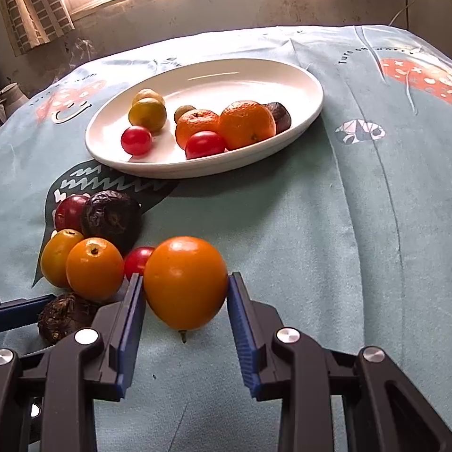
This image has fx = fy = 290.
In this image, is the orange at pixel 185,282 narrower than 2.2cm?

No.

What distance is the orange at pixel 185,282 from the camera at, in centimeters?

About 10.7cm.

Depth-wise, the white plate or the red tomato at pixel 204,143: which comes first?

The red tomato.

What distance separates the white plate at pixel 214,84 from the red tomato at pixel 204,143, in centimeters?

About 18.8cm.

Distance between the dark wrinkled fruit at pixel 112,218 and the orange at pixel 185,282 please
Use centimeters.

About 10.6cm.

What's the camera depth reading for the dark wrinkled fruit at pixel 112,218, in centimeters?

About 19.7cm.

